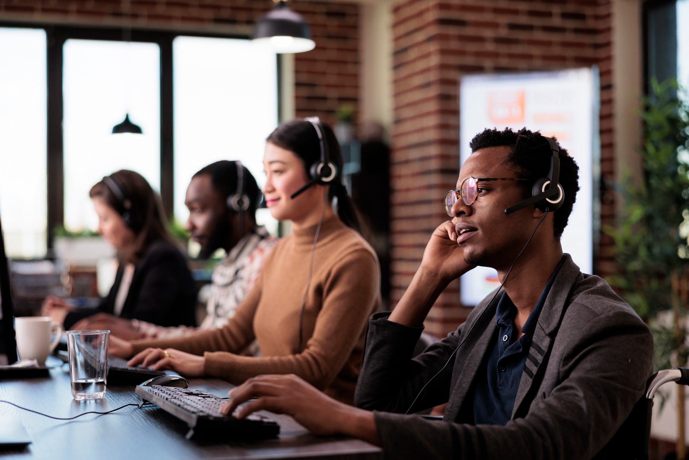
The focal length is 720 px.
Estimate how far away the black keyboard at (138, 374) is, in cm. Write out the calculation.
Opposite edges: (107, 370), (164, 373)
Physical size ≈ 12.3 cm
Size in pixels = √((164 − 107)² + (373 − 370)²) = 57 px
Distance from the camera = focal length × physical size ÷ size in pixels = 720 × 12.3 ÷ 57 = 155.4 cm
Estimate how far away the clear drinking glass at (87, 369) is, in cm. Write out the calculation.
Opposite edges: (88, 330), (90, 399)
Physical size ≈ 12.7 cm
Size in pixels = √((90 − 88)² + (399 − 330)²) = 69 px
Distance from the camera = focal length × physical size ÷ size in pixels = 720 × 12.7 ÷ 69 = 132.5 cm
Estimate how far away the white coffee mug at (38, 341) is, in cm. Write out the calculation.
Opposite edges: (40, 316), (40, 366)
Physical size ≈ 12.9 cm
Size in pixels = 366 − 316 = 50 px
Distance from the camera = focal length × physical size ÷ size in pixels = 720 × 12.9 ÷ 50 = 185.8 cm
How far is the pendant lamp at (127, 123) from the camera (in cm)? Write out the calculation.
Opposite edges: (112, 131), (142, 131)
Physical size ≈ 18.4 cm
Size in pixels = 142 − 112 = 30 px
Distance from the camera = focal length × physical size ÷ size in pixels = 720 × 18.4 ÷ 30 = 441.6 cm
